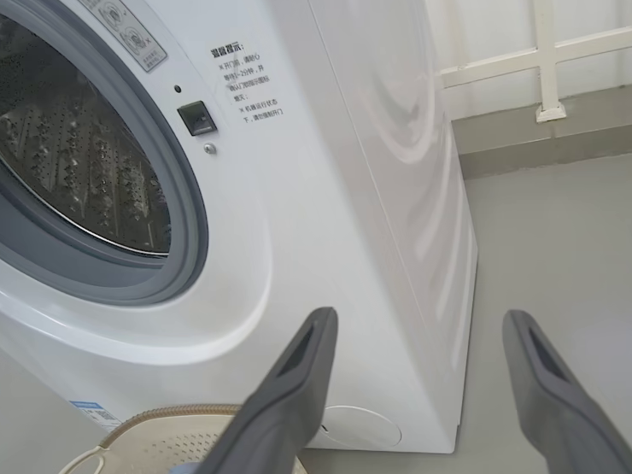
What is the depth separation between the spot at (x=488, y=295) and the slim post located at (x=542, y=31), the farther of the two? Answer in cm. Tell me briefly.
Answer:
18.5 cm, approximately.
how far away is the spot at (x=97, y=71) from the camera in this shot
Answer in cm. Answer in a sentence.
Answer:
That's 31.8 cm.
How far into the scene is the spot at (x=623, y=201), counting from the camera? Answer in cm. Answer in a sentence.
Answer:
The depth is 71.1 cm.
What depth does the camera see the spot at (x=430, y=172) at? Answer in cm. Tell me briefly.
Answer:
About 49.0 cm from the camera.
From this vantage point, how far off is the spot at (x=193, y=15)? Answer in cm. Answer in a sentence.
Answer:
I'd estimate 25.7 cm.
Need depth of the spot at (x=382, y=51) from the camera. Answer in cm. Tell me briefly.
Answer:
About 37.9 cm.
